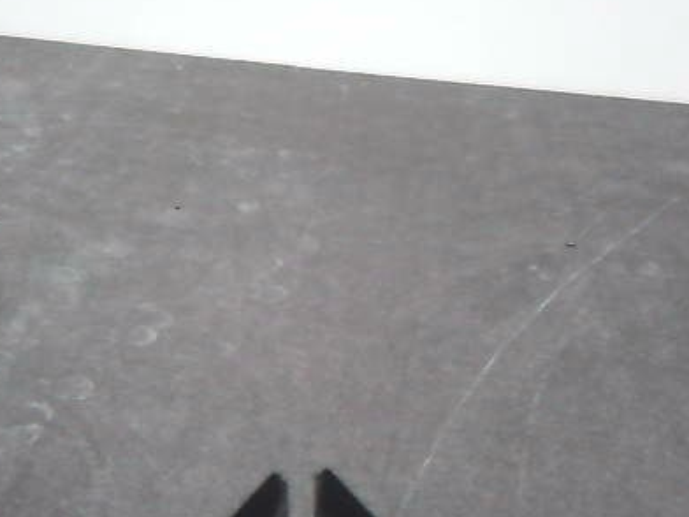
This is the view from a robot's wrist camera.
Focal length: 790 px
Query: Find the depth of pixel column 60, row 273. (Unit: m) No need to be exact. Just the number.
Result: 0.38
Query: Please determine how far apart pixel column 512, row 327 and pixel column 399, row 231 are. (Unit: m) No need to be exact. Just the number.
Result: 0.10
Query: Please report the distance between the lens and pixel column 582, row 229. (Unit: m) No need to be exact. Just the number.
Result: 0.49
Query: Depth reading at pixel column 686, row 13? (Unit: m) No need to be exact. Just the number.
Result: 0.68
